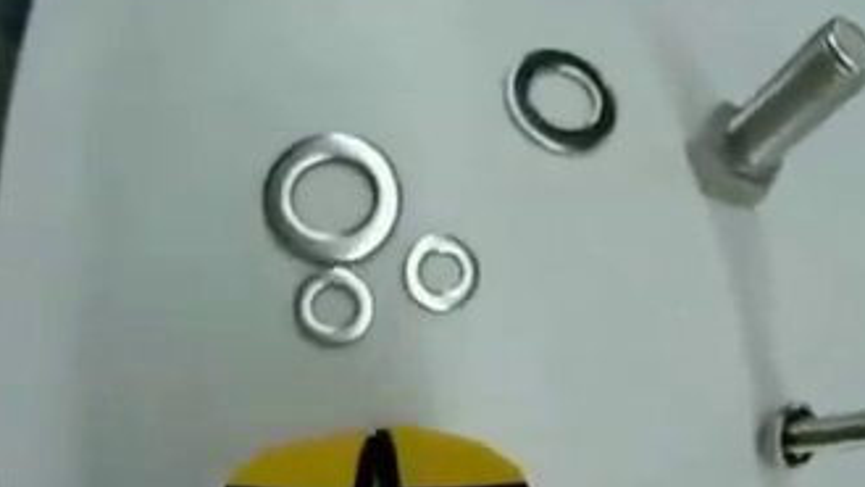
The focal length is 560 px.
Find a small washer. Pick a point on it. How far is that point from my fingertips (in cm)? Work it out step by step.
Where the fingertips would meet: at (369, 440), depth: about 12.5 cm
Small washer: at (329, 333), depth: about 13.4 cm
Forward = object depth - fingertip depth = 13.4 - 12.5 = 0.9 cm
Right of the fingertips: about -1.0 cm
Down from the fingertips: about -2.6 cm
Distance = sqrt(forward^2 + right^2 + down^2) = sqrt(0.9^2 + (-1.0)^2 + (-2.6)^2) = 2.9 cm
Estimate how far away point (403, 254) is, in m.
0.142
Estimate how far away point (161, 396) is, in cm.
12.6
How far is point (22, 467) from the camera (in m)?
0.116
